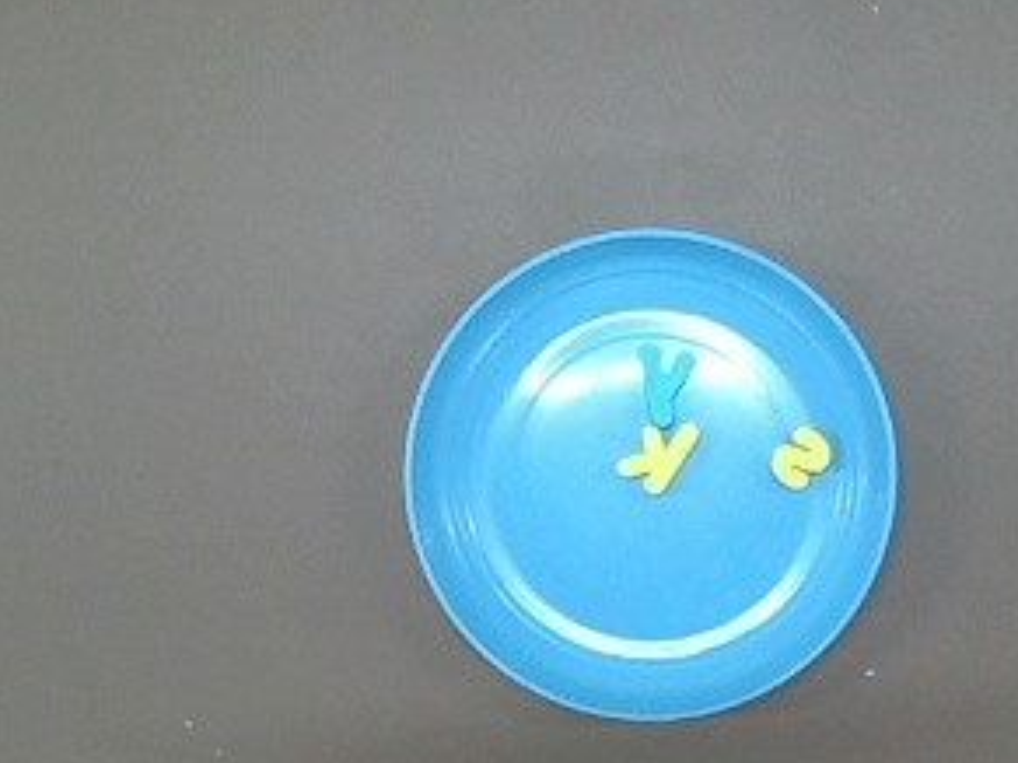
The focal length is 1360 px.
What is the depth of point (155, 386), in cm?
57.4
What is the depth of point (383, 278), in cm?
56.7
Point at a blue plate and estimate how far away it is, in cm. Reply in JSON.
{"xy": [652, 446], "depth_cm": 55.5}
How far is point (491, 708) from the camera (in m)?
0.577
